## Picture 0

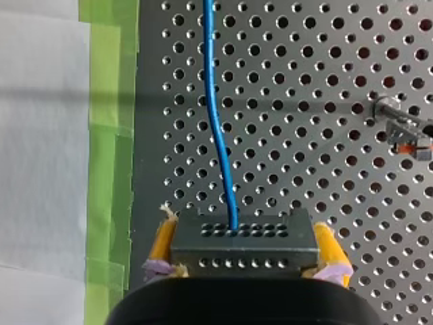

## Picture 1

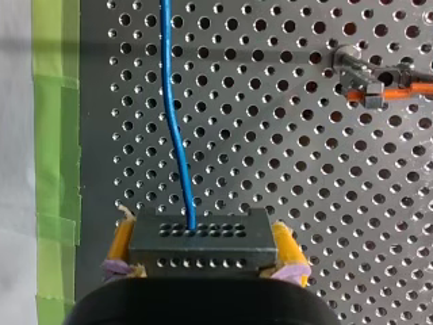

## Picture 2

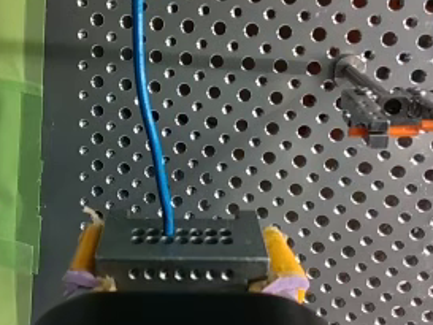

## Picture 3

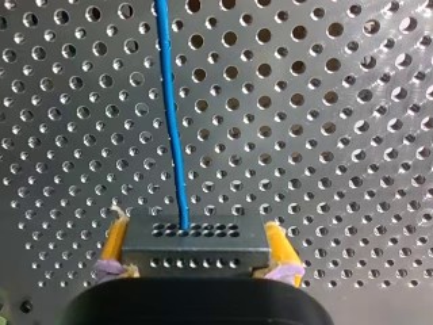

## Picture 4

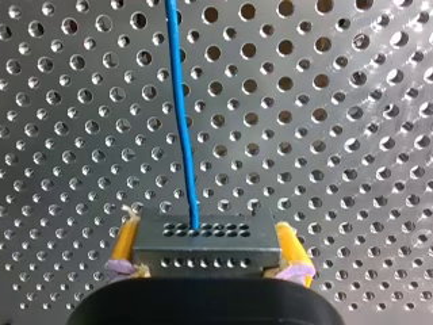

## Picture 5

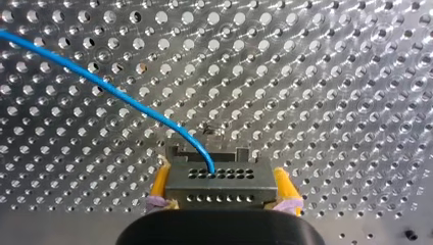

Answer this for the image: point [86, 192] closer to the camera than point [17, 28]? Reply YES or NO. NO
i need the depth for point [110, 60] About 255 mm from the camera.
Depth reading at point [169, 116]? Roughly 275 mm.
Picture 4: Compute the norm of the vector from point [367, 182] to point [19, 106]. Straight line: 224 mm.
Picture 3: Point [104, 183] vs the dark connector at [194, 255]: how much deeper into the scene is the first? The gap is 173 mm.
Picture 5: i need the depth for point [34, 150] Its depth is about 295 mm.
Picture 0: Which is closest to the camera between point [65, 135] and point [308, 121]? Going with point [308, 121].
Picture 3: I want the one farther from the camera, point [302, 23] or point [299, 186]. point [299, 186]
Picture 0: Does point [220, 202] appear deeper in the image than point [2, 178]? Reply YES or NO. NO
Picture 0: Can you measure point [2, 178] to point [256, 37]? 274 mm or so.
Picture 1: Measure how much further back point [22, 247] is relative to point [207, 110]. That's about 71 mm.
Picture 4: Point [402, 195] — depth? It's 266 mm away.
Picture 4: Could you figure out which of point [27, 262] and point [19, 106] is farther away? It would be point [27, 262].
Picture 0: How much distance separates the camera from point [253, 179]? That's 335 mm.
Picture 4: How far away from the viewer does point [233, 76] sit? Roughly 239 mm.
